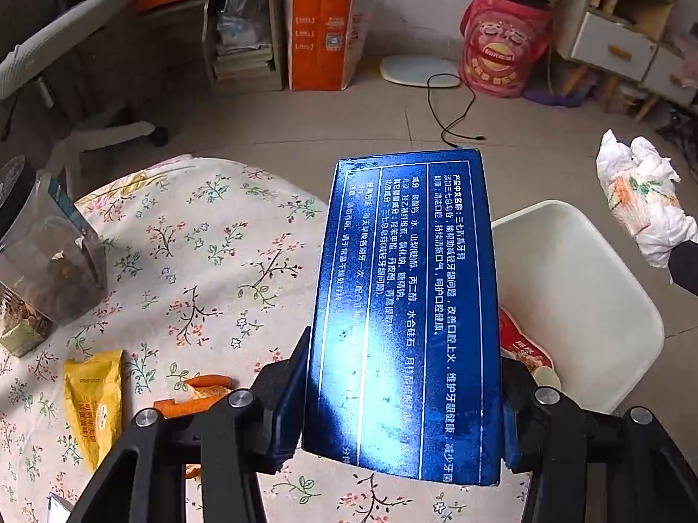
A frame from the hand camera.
Q1. Do you know how wide the shiny blue box near (404, 346) is? Tell me briefly.
A1. About 53 millimetres.

Q2. What's the camera depth reading for the white tissue near (654, 219)? Tell me briefly.
A2. Depth: 97 millimetres.

